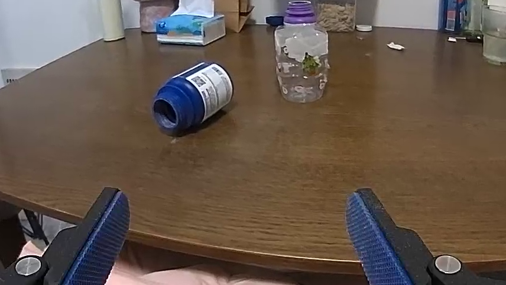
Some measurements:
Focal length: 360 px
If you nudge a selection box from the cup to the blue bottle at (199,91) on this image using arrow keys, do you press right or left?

left

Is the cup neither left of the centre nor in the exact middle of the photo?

yes

